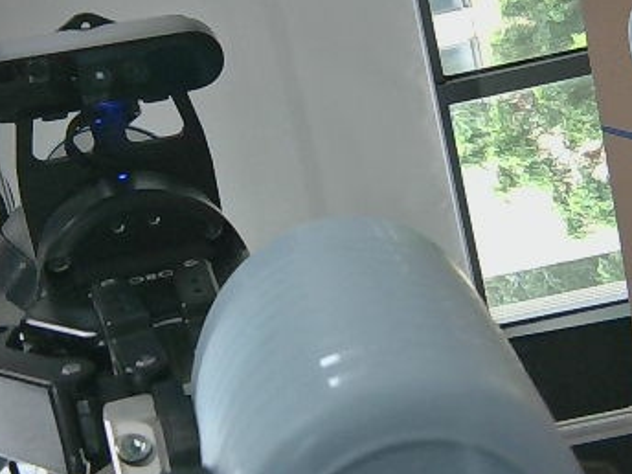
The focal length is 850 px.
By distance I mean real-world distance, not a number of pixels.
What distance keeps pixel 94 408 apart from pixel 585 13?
1.170 m

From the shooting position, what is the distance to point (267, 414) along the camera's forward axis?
0.425 feet

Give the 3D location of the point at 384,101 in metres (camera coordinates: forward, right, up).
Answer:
(2.337, 0.191, 0.375)

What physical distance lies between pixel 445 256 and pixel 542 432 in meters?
0.064

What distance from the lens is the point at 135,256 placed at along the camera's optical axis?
28.9cm

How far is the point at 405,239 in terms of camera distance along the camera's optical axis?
7.08 inches

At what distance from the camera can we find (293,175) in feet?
7.807

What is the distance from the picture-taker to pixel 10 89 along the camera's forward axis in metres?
0.287

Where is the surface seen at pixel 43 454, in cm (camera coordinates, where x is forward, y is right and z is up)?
(22.2, -7.0, -5.6)

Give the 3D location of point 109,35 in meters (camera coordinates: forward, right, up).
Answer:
(0.290, -0.071, 0.069)

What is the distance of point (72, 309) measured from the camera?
0.263 m

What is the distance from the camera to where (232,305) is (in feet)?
0.557

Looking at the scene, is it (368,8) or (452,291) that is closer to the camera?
(452,291)

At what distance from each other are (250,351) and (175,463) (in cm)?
4.4

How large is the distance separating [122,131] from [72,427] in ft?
0.403

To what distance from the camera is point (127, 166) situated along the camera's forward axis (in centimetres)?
31.2

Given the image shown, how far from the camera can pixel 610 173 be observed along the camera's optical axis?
130.6cm

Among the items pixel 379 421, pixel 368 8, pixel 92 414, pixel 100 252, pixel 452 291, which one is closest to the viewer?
pixel 379 421

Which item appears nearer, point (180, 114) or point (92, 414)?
point (92, 414)

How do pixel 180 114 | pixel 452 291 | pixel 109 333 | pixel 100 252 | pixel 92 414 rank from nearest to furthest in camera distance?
pixel 452 291
pixel 92 414
pixel 109 333
pixel 100 252
pixel 180 114

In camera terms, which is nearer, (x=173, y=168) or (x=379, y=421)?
(x=379, y=421)

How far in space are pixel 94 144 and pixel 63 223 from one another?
0.130 ft

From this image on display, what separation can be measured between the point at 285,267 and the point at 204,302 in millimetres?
94
